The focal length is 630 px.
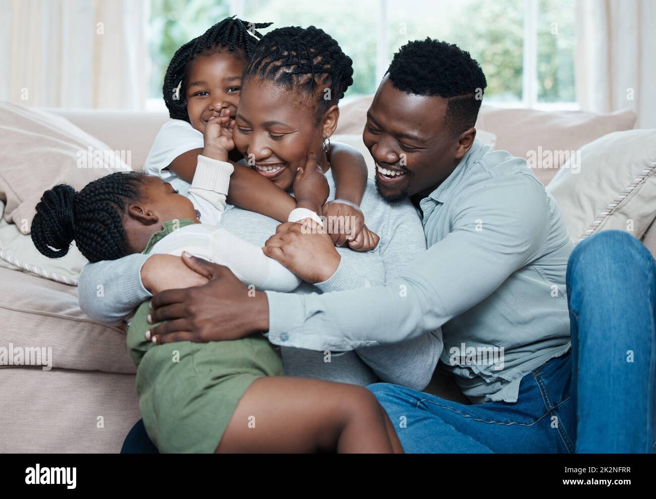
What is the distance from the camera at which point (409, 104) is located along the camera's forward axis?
1319 mm

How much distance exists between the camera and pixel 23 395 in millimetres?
1430

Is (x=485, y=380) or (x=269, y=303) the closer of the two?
(x=269, y=303)

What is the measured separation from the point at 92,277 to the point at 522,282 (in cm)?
87

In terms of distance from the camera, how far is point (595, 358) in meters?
1.01

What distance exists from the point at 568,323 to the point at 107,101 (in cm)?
337

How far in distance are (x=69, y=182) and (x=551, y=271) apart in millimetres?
1351

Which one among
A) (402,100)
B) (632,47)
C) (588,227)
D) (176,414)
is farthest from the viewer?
(632,47)

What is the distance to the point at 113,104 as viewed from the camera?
3.92 meters

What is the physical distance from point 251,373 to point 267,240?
269 millimetres

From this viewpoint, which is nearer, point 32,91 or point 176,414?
point 176,414

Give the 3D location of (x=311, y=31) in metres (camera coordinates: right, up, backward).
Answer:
(-0.04, 0.48, -1.39)

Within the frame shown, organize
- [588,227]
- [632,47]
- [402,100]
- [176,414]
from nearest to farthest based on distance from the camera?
1. [176,414]
2. [402,100]
3. [588,227]
4. [632,47]

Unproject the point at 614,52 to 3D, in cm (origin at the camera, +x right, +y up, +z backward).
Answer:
(176, 120, -384)

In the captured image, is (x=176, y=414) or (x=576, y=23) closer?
(x=176, y=414)

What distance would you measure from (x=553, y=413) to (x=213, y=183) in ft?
2.77

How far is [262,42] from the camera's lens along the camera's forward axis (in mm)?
1385

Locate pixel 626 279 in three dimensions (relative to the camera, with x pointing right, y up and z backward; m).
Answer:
(0.50, -0.05, -1.04)

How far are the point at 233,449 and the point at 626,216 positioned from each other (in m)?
1.26

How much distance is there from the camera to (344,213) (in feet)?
4.11

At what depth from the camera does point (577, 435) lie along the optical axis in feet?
3.31

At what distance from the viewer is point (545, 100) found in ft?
13.9

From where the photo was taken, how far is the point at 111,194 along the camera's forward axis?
1233mm
